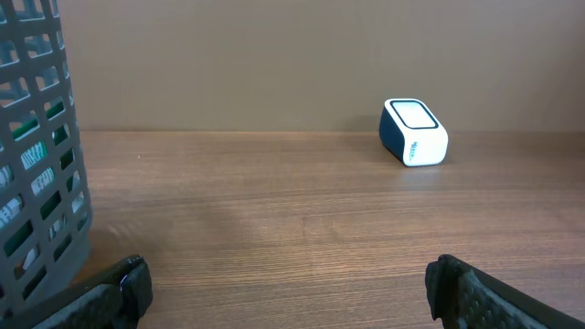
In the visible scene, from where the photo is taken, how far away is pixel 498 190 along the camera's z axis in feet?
1.570

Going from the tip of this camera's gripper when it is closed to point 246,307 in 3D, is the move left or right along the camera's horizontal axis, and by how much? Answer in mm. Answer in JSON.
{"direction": "left", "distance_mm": 43}

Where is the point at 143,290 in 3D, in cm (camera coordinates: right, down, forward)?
(-4.7, 3.9, 9.2)

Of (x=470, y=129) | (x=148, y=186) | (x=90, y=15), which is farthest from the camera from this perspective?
(x=470, y=129)

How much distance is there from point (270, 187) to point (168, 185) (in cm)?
15.1

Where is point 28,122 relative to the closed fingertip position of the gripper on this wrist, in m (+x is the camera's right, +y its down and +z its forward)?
(-0.181, -0.063, 0.106)

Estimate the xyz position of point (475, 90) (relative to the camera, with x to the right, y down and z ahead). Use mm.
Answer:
(403, -166, 651)

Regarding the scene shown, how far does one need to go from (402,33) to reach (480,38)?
168 mm

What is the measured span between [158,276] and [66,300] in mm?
265

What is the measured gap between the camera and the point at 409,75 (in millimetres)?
616

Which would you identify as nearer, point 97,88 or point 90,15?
point 90,15

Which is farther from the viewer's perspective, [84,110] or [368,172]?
[84,110]

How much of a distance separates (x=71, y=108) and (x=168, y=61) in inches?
13.00

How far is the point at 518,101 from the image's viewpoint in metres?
0.679

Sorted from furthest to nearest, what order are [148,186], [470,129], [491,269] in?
[470,129], [148,186], [491,269]

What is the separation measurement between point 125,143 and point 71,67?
0.547 feet

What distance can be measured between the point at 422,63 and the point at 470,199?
0.304m

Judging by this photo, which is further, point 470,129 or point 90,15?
point 470,129

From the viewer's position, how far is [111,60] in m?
0.537

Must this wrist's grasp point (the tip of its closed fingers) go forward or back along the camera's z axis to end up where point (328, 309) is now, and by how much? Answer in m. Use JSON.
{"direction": "forward", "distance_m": 0.183}

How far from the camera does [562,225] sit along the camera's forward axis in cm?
40.9

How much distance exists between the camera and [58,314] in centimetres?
6.0

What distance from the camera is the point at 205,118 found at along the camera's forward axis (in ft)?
2.010

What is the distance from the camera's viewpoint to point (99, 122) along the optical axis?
591 millimetres

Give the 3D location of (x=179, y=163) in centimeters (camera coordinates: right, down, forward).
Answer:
(-19.2, -0.3, 49.8)

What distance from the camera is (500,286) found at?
70 millimetres

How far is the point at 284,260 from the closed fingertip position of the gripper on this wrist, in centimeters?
24.4
